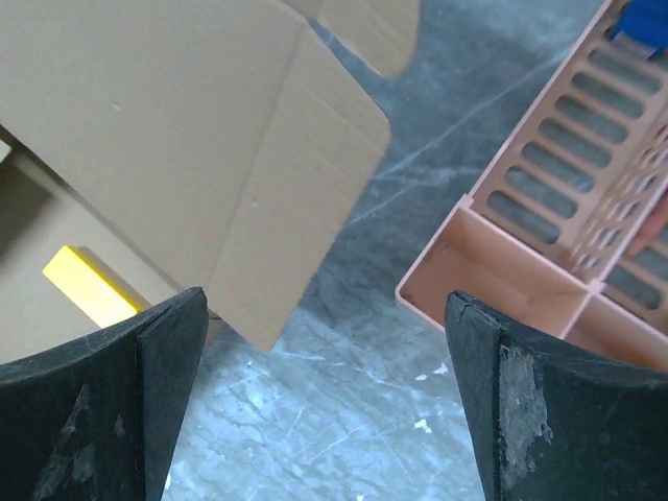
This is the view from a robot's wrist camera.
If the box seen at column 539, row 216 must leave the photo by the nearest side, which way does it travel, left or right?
right
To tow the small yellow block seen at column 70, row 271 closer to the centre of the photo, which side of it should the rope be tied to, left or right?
right
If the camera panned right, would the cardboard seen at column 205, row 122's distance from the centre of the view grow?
yes
